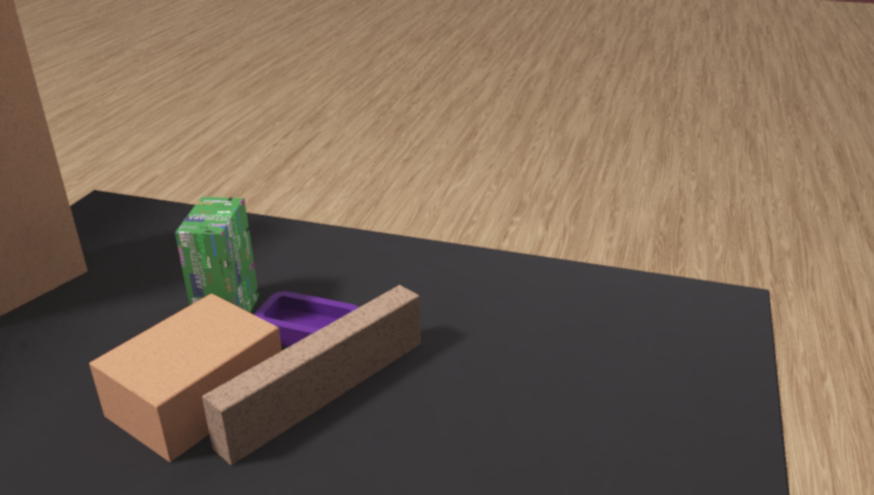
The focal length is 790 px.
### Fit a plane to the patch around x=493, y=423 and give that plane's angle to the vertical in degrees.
90

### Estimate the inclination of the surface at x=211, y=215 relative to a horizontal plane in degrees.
0

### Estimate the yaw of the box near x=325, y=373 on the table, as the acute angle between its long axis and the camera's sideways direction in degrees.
47

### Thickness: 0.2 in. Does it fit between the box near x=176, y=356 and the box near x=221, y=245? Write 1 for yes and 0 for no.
1

